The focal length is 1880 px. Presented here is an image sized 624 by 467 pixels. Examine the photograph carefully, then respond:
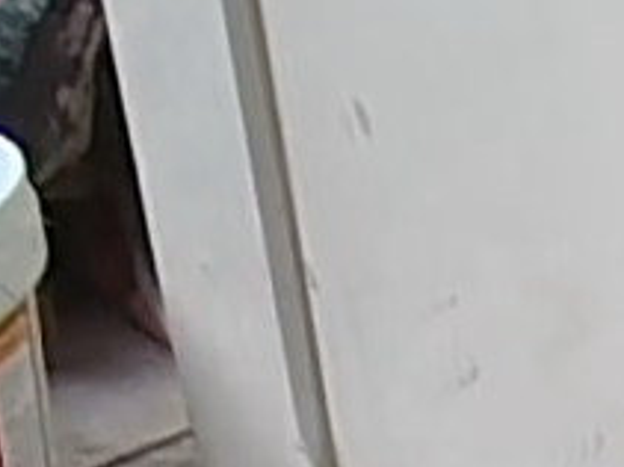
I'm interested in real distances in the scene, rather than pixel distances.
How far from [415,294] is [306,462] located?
203 mm

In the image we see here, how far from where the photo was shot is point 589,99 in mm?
981

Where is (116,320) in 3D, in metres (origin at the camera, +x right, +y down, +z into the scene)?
(-0.198, 0.089, 1.901)

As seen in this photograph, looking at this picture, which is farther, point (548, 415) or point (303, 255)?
point (303, 255)

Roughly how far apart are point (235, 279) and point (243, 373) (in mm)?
82

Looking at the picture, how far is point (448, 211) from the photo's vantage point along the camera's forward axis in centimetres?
103.7

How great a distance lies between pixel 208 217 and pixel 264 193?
0.072 metres

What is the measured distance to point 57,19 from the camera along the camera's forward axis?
59.45 inches

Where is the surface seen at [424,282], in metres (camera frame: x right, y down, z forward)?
(0.062, 0.027, 1.053)

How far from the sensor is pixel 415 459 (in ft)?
3.675

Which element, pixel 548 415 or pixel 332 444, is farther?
pixel 332 444

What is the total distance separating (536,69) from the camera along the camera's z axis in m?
0.975

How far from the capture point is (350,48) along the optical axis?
1037 millimetres

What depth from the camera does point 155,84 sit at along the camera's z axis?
1144 millimetres

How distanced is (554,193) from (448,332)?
0.101m

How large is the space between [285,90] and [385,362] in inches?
6.59

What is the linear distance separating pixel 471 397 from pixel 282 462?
22.3 cm

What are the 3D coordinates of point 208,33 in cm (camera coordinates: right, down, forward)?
(-5.9, -11.4, 107.3)

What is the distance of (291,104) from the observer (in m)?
1.075

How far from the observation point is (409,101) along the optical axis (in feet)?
3.382

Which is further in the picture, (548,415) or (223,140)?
(223,140)
